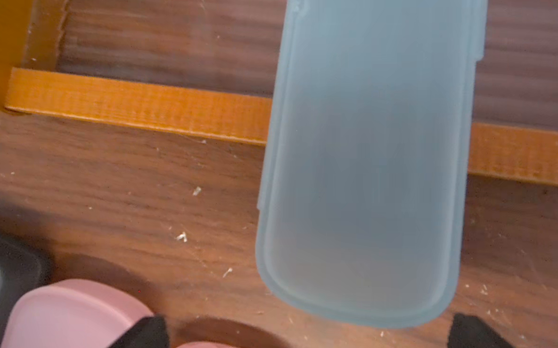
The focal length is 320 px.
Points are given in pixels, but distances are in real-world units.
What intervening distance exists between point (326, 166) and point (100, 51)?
0.488 feet

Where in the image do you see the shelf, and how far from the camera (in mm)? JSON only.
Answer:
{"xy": [131, 106], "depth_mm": 156}

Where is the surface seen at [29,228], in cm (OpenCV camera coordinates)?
(-14.5, 2.9, 19.3)

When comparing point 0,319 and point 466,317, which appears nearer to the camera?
point 466,317

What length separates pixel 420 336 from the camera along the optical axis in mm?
153

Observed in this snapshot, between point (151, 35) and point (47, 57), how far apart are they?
0.060m

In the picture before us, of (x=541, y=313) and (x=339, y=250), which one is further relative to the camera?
(x=541, y=313)

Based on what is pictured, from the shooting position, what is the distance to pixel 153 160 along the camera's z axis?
18.2cm

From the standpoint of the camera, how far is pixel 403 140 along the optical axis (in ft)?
0.393

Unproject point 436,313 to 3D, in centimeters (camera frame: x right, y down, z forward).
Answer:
(5.7, 4.7, 11.4)

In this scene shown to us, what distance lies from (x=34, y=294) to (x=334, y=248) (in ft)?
0.501

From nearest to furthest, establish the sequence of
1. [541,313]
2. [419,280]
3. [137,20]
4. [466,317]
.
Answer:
[466,317]
[419,280]
[541,313]
[137,20]

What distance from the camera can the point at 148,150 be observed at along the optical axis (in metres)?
0.183

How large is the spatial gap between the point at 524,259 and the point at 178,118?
0.175 metres

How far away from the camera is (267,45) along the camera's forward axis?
0.544 ft

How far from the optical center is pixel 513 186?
14.8 centimetres

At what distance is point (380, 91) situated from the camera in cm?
12.3

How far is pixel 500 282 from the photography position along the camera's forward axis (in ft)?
0.484
